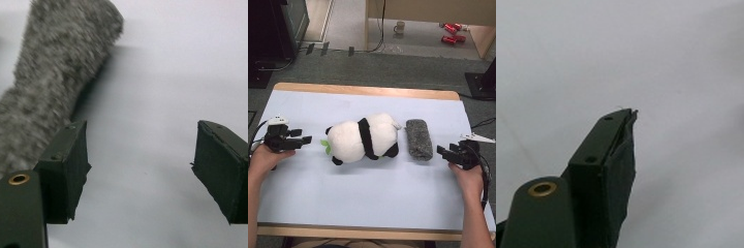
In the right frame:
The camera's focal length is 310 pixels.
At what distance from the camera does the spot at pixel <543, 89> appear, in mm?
168 mm
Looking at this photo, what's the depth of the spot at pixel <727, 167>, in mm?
150 mm
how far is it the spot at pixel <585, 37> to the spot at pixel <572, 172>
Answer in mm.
131 mm
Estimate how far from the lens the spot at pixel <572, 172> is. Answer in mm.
76 mm
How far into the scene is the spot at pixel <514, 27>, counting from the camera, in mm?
190 mm
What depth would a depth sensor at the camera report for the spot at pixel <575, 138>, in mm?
154 mm
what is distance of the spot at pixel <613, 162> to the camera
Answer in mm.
79 mm
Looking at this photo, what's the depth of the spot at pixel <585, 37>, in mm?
190 mm
